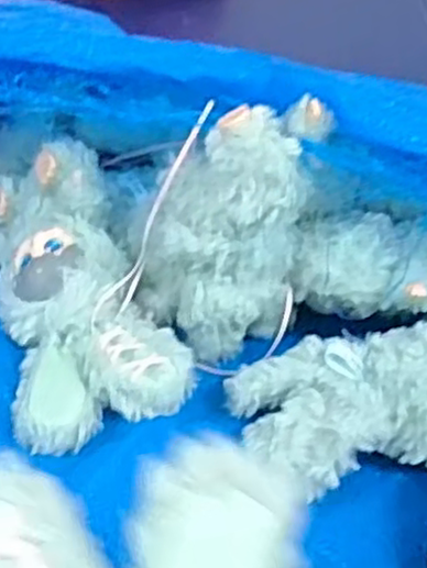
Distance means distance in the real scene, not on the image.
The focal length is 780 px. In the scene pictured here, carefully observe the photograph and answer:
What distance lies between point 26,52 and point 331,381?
0.297 m

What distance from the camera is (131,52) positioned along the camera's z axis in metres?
0.535

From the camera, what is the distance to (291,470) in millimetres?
447

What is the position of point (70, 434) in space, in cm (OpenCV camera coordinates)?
(-8.8, 9.3, 46.6)

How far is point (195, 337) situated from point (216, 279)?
0.143 feet

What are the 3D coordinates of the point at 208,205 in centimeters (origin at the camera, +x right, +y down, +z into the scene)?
(-0.4, -4.6, 49.6)

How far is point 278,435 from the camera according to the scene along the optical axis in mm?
463

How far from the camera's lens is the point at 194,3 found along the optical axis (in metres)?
1.105

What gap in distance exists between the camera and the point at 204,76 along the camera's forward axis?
524mm

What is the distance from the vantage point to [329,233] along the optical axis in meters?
0.530

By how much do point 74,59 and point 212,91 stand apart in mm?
97

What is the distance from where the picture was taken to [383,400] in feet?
1.508

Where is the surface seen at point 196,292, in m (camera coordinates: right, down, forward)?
(-0.012, 0.007, 0.520)

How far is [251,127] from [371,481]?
0.225 meters

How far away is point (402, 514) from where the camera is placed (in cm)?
45.2

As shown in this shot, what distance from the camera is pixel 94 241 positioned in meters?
0.537
